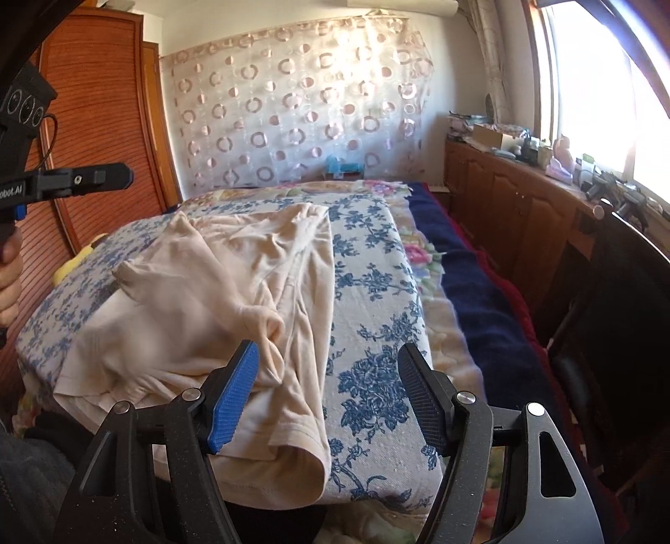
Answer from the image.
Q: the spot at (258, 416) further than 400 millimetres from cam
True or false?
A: False
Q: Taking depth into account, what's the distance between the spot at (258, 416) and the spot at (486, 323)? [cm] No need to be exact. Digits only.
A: 56
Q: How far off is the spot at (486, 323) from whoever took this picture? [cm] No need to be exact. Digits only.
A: 52
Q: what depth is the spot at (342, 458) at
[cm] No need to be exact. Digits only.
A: 13
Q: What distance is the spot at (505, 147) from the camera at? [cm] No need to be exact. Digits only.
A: 116
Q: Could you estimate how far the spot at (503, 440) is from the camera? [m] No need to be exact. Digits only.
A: 0.05
